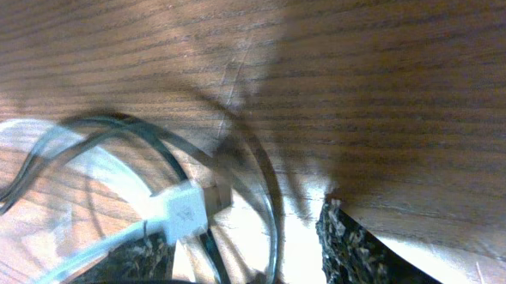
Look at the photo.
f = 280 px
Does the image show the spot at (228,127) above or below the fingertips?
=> above
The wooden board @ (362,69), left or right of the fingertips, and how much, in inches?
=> right by 1.3 inches
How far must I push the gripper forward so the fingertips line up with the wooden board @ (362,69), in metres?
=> 0.006 metres
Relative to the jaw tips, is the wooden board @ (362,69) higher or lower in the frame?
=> higher
